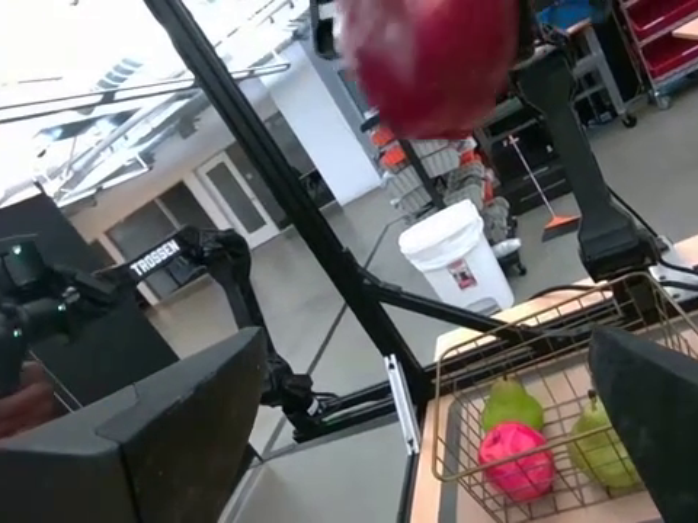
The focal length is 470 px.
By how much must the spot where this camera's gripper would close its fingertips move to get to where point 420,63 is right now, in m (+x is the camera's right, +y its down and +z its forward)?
(0.010, -0.097, 0.076)

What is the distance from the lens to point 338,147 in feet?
17.976

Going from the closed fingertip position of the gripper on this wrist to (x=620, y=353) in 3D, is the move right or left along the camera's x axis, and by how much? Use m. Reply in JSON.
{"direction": "right", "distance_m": 0.036}

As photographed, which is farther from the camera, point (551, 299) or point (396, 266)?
point (396, 266)

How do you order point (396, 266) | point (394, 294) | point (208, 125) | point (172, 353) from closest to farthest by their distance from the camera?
point (394, 294) → point (172, 353) → point (396, 266) → point (208, 125)

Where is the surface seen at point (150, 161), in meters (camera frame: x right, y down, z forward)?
(-1.993, -1.005, 4.871)

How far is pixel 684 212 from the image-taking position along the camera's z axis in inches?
89.29

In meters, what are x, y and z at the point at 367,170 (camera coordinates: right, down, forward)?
(0.222, -1.068, 5.535)

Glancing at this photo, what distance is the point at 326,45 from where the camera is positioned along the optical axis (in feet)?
1.043

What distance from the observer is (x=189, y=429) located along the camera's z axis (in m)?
0.074

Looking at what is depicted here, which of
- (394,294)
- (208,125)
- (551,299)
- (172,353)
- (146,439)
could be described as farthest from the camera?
(208,125)

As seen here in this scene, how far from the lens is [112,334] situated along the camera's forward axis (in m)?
2.133

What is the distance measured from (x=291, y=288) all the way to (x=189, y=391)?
5.015 m

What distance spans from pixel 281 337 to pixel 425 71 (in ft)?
12.846

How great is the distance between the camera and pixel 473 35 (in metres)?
0.180

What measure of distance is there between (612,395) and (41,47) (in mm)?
4199

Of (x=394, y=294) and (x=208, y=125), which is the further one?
(x=208, y=125)

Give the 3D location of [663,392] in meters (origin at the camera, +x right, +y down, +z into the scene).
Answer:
(0.055, 0.023, 0.077)

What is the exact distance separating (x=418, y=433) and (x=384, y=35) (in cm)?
62.8

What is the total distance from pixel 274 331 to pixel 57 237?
2310mm

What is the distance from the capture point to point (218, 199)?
5027mm

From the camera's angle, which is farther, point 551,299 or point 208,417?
point 551,299

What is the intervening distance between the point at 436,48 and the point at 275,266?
17.660 ft

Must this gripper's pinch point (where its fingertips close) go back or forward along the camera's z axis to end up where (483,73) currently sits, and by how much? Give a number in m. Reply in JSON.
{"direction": "forward", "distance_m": 0.079}

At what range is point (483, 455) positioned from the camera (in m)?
0.511

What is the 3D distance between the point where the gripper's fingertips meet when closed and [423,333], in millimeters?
2693

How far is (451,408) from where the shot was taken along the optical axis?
2.357 feet
